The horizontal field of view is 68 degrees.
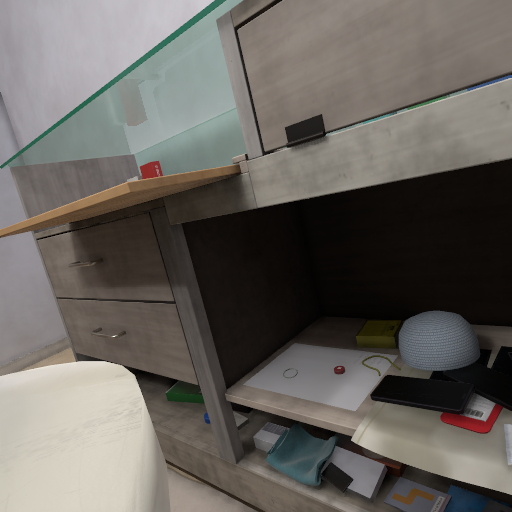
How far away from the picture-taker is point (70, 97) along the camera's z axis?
1.839 metres

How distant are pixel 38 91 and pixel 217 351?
1938 millimetres

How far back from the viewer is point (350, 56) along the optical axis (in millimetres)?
445

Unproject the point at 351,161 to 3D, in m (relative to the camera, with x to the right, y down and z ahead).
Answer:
(0.121, -0.120, 0.480)

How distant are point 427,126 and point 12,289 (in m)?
2.565

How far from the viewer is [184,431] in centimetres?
103.6

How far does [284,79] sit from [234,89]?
91 mm

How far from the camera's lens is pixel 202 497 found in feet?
3.199

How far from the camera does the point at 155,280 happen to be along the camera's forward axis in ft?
2.805

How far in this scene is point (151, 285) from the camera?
872 millimetres

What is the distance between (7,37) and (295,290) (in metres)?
2.206

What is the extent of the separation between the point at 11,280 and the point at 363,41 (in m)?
2.520

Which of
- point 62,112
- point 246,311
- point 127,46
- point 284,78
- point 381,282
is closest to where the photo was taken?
point 284,78

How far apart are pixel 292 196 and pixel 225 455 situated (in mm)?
647

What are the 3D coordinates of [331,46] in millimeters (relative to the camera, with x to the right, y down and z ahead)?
(91, -252, 455)

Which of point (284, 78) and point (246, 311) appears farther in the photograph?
point (246, 311)

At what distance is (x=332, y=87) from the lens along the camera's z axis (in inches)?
18.46

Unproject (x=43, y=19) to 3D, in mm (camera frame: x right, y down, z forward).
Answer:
(-1007, -1121, 1795)

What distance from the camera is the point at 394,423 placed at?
0.617m

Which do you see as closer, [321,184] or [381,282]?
[321,184]

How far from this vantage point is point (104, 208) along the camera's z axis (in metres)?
0.710

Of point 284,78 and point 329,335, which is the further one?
point 329,335

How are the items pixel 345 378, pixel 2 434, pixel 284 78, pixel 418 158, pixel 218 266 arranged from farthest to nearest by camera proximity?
pixel 218 266
pixel 345 378
pixel 284 78
pixel 418 158
pixel 2 434
